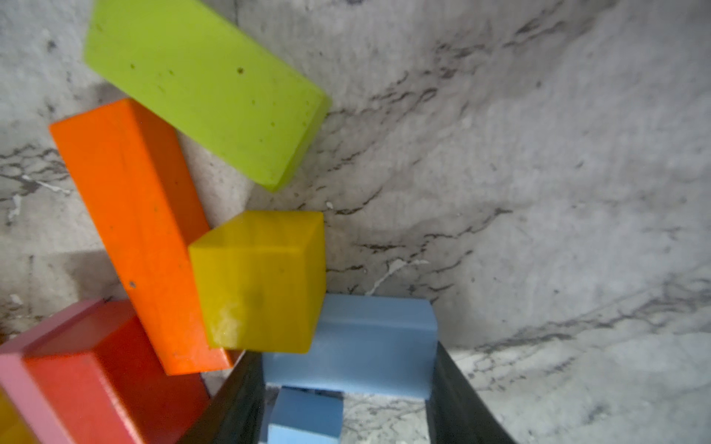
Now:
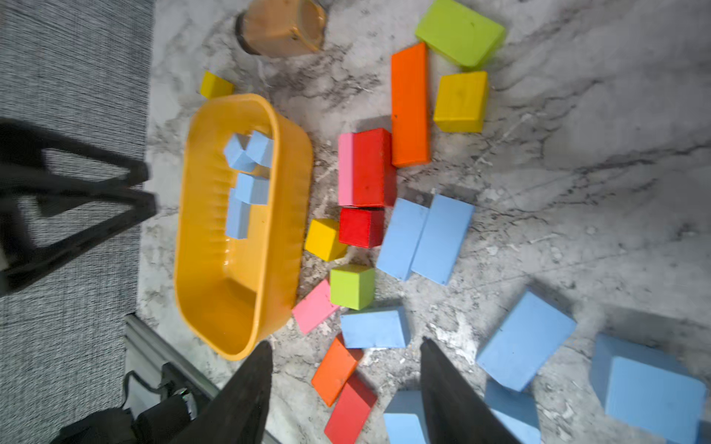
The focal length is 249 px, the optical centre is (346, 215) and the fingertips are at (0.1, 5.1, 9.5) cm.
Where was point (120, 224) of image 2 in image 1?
out of view
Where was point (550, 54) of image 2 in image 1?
[424, 148]
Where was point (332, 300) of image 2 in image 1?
out of view
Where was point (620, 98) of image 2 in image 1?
[535, 242]
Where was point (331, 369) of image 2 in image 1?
out of view
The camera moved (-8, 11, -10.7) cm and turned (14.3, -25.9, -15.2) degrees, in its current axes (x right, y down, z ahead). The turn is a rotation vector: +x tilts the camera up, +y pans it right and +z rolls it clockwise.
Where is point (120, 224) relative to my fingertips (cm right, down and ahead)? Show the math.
In image 1: out of view, so can't triangulate
Depth by eye: about 16.2 cm
Right of the camera = (x - centre x) * depth / focal length = (120 - 346) * 16.2 / 249 = -14.7 cm
Down from the camera = (y - centre y) * depth / focal length = (224 - 215) * 16.2 / 249 = 0.6 cm
Offset = (right, down, depth) - fingertips = (-14.7, 0.6, 16.2) - (0.1, 5.1, 9.5) = (-14.8, -4.5, 6.7) cm
If I closed now, would that point be between the fingertips? no
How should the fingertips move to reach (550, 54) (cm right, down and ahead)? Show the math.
In image 1: (424, 148)
Lens distortion: small
Without the rotation = (424, 148) rotated by (-14.3, 25.9, 15.2) degrees = (587, 248)
Shift in y = 248 - 54 = 194 px
Pixels from centre = 248 - 215 = 33 px
Depth = (focal length * move down - pixels from centre * move ahead) / shift = (249 * 11 - 33 * (-10.7)) / 194 = (2739 - (-353.1)) / 194 = 3092.1 / 194 = 15.9 cm
Right of the camera: about 13.1 cm
Down from the camera: about -9.6 cm
Offset = (right, down, depth) - fingertips = (13.1, -9.6, 15.9) - (0.1, 5.1, 9.5) = (13.0, -14.7, 6.4) cm
If I closed now, would that point be between the fingertips? no
